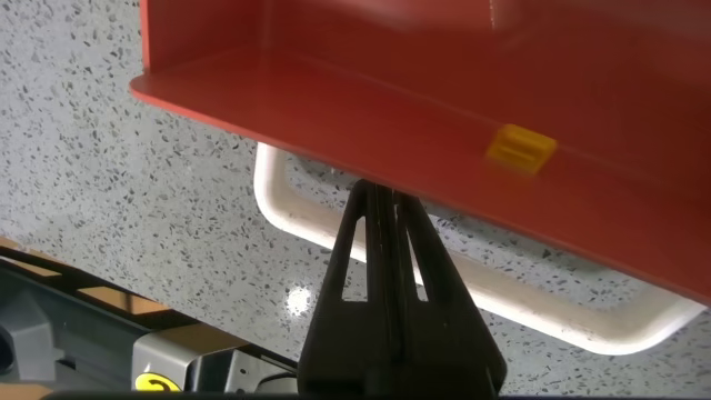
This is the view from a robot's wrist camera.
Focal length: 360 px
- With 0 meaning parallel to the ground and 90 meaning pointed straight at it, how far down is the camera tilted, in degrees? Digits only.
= 59
